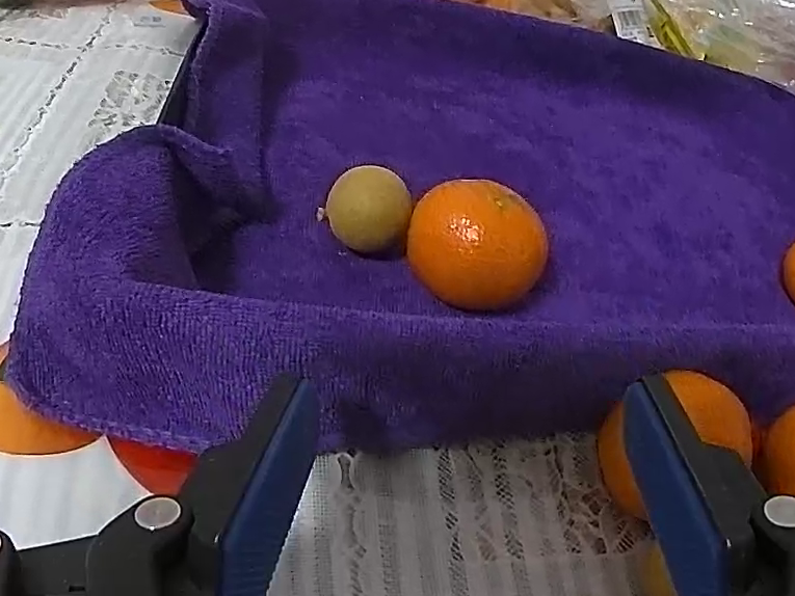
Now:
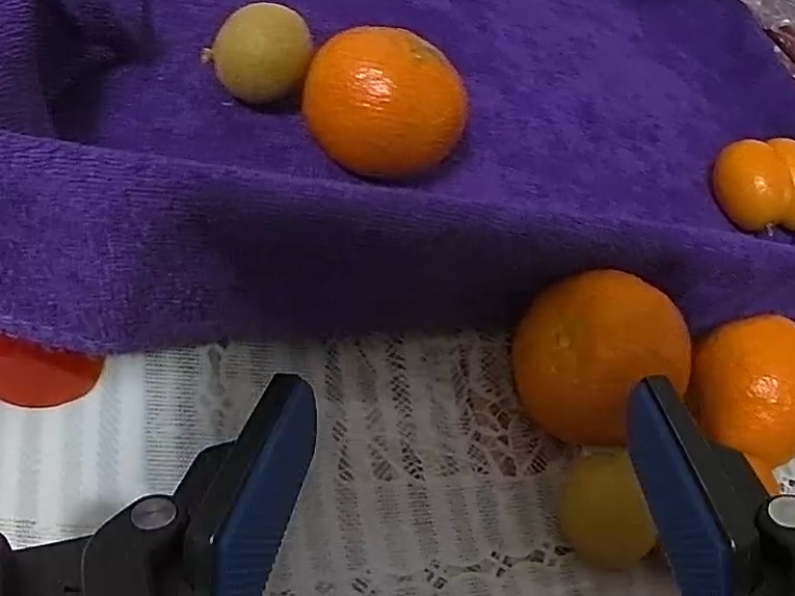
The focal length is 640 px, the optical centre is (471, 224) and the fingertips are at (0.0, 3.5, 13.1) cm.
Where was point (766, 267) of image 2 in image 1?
out of view
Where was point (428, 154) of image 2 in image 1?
[516, 287]
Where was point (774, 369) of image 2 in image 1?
out of view
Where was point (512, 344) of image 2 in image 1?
[599, 443]
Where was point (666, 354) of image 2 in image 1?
[730, 438]
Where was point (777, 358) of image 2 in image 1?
out of view
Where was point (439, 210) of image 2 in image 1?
[526, 333]
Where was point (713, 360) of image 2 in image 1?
[778, 442]
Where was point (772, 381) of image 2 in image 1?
out of view
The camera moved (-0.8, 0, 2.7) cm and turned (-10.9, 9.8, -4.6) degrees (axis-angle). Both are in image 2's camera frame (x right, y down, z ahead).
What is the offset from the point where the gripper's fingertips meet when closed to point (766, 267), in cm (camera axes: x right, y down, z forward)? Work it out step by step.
Match in image 1: out of view, so can't triangulate
Estimated depth ≈ 17.3 cm
Right of the camera ≈ 8.6 cm
Down from the camera ≈ 1.2 cm
Offset = (right, down, depth) − fingertips = (8.6, 1.2, 17.3) − (0.0, 3.5, 13.1) = (8.6, -2.3, 4.2) cm
Between the fingers? no
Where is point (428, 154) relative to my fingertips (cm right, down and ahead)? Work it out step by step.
Match in image 1: (516, 287)
Lens distortion: small
Corrected for the turn = (516, 287) rotated by (10.9, -9.8, 4.6) degrees = (406, 164)
Shift in x = 406 − 428 = -22 px
Pixels from centre = 406 − 471 = -65 px
Depth = (focal length × move right − pixels from centre × move ahead) / shift = (640 × (-0.8) − (-65) × 2.7) / (-22) = (-512 − (-175.5)) / (-22) = -336.5 / (-22) = 15.3 cm
Right of the camera = (x − centre x) × depth / focal length = (428 − 471) × 15.3 / 640 = -1.0 cm
Down from the camera = (y − centre y) × depth / focal length = (154 − 224) × 15.3 / 640 = -1.7 cm
Offset = (right, down, depth) − fingertips = (-1.0, -1.7, 15.3) − (0.0, 3.5, 13.1) = (-1.0, -5.2, 2.2) cm
Between the fingers? no
